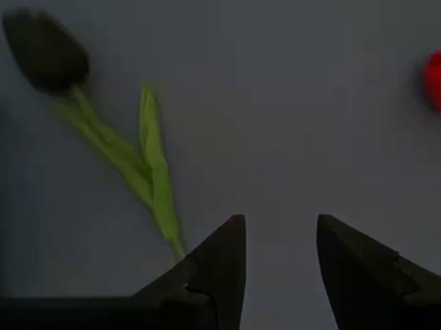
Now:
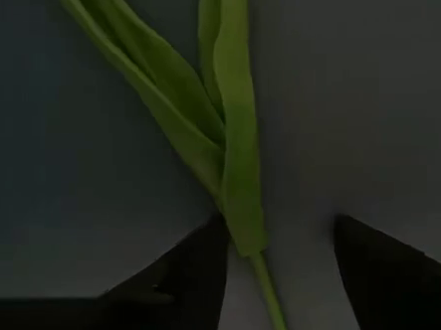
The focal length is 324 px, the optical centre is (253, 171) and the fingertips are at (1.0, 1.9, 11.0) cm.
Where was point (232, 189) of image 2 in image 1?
[158, 201]
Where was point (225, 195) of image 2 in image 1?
[155, 205]
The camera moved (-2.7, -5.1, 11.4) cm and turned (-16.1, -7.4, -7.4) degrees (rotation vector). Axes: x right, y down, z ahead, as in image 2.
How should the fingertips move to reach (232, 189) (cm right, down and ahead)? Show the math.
Match in image 1: (158, 201)
Lens distortion: small
Without the rotation = (158, 201) rotated by (16.1, 7.4, 7.4) degrees = (204, 100)
Parallax in y = 100 - 189 = -89 px
Pixels from centre = 100 - 171 = -71 px
Depth = (focal length * move down - pixels from centre * move ahead) / parallax = (324 * (-5.1) - (-71) * 11.4) / (-89) = (-1652.4 - (-809.4)) / (-89) = -843 / (-89) = 9.5 cm
Right of the camera = (x - centre x) * depth / focal length = (232 - 253) * 9.5 / 324 = -0.6 cm
Down from the camera = (y - centre y) * depth / focal length = (189 - 171) * 9.5 / 324 = 0.5 cm
From the fingertips = (right, down, depth) - fingertips = (-0.6, 0.5, 9.5) - (1.0, 1.9, 11.0) = (-1.6, -1.4, -1.5) cm
Would closing now pinch that exact spot? no
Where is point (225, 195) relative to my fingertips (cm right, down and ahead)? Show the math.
Match in image 1: (155, 205)
Lens distortion: small
Without the rotation = (155, 205) rotated by (16.1, 7.4, 7.4) degrees = (201, 104)
Parallax in y = 104 - 195 = -91 px
Pixels from centre = 104 - 171 = -67 px
Depth = (focal length * move down - pixels from centre * move ahead) / parallax = (324 * (-5.1) - (-67) * 11.4) / (-91) = (-1652.4 - (-763.8)) / (-91) = -888.6 / (-91) = 9.8 cm
Right of the camera = (x - centre x) * depth / focal length = (225 - 253) * 9.8 / 324 = -0.8 cm
Down from the camera = (y - centre y) * depth / focal length = (195 - 171) * 9.8 / 324 = 0.7 cm
From the fingertips = (right, down, depth) - fingertips = (-0.8, 0.7, 9.8) - (1.0, 1.9, 11.0) = (-1.8, -1.2, -1.2) cm
Would closing now pinch that exact spot? maybe
